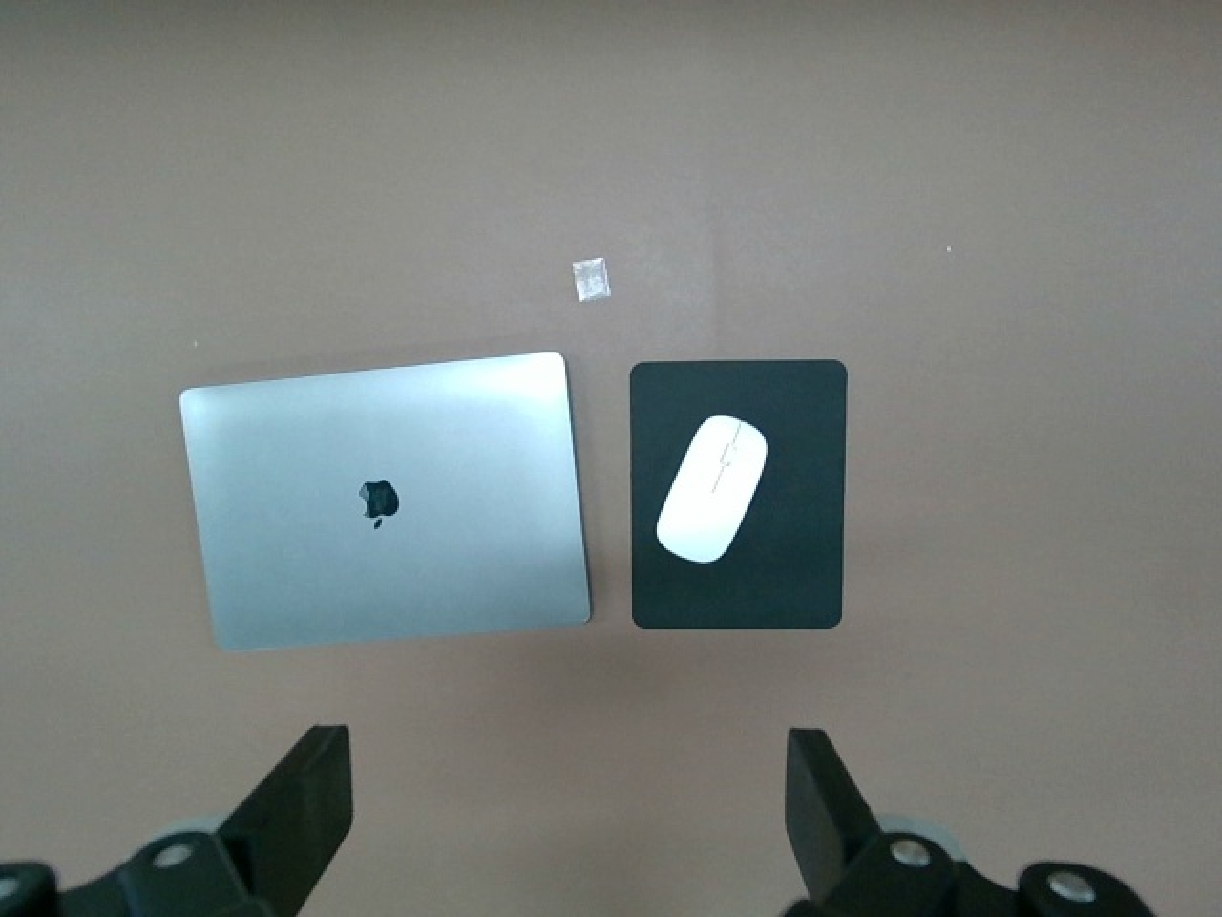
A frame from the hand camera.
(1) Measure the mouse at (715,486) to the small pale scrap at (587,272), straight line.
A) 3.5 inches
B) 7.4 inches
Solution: B
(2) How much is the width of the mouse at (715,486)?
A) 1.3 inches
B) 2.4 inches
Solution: B
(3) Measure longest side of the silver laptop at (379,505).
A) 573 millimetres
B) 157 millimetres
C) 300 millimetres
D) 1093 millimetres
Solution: C
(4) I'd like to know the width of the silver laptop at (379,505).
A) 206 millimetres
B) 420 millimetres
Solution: A
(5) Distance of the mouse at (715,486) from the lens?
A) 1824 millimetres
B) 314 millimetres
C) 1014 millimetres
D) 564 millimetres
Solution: D
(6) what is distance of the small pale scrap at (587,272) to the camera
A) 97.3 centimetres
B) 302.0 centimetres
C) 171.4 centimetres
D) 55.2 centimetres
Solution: D
